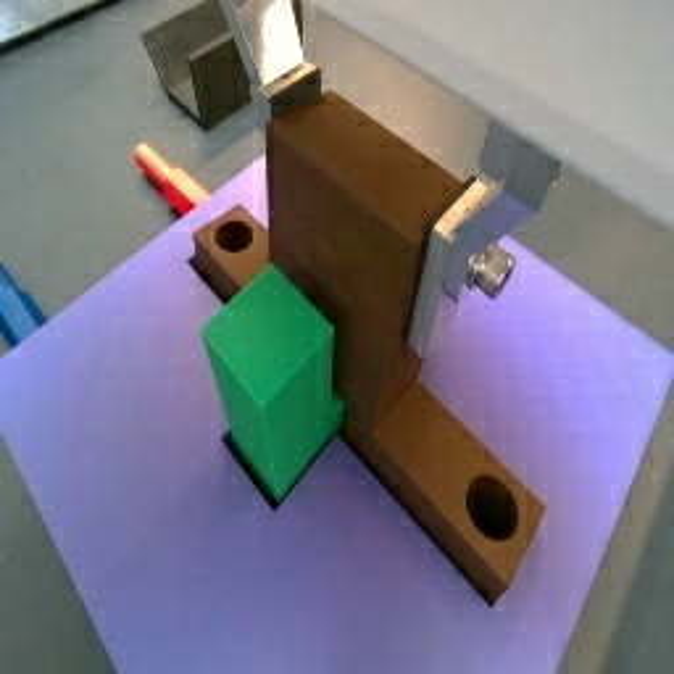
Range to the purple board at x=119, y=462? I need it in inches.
6.5 inches
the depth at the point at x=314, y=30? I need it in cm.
44.4 centimetres
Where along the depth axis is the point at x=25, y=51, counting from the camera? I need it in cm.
42.2 centimetres
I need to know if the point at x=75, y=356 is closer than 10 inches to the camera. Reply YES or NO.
YES
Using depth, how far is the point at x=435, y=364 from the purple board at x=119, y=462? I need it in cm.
13.8 centimetres
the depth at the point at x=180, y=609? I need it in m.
0.142 metres
